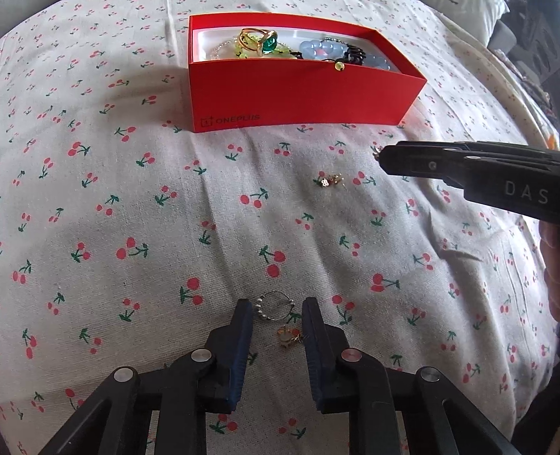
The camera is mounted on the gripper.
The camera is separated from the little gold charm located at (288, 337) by 11.9 centimeters.
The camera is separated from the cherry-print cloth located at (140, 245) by 12.4 centimeters.
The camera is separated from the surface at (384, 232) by 15.7 centimeters.
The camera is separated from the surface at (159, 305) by 11.6 centimeters.
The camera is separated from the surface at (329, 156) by 17.4 centimeters.
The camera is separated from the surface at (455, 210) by 17.5 centimeters.
